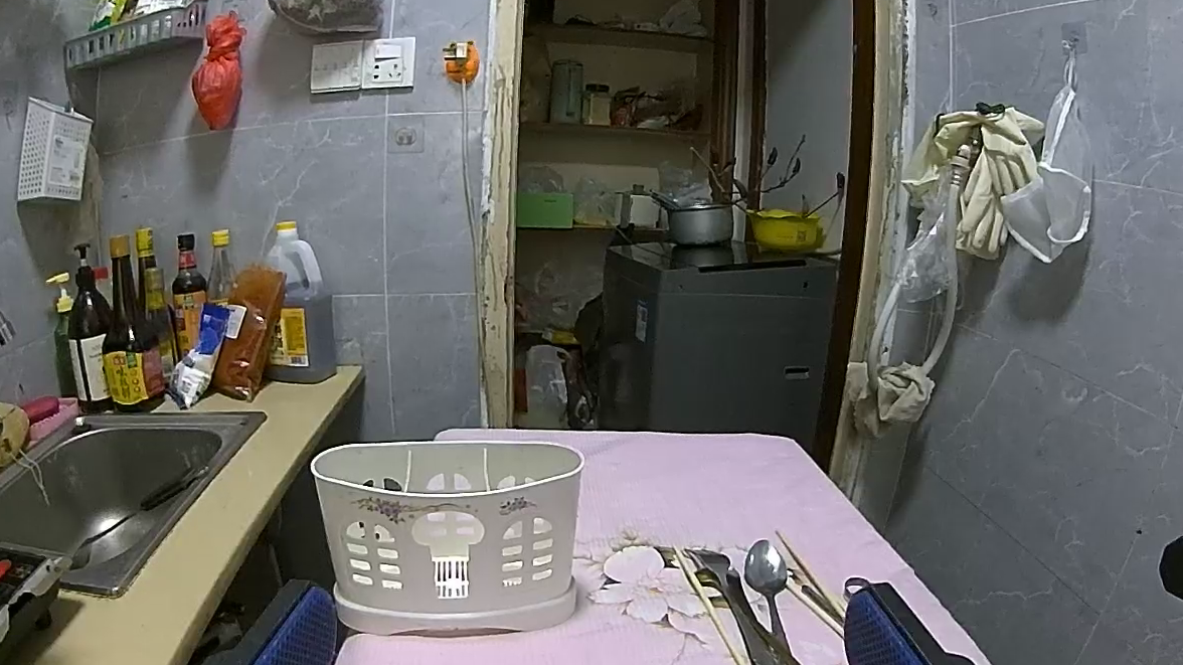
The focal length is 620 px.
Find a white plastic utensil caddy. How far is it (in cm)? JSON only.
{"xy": [448, 540], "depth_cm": 39.3}
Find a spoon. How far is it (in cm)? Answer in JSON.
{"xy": [768, 575], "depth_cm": 48.3}
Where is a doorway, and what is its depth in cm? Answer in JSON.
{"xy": [682, 163], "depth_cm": 220.1}
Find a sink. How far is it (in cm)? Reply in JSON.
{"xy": [99, 485], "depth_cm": 69.3}
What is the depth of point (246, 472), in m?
0.615
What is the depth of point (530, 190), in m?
2.055
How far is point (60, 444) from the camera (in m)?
0.643
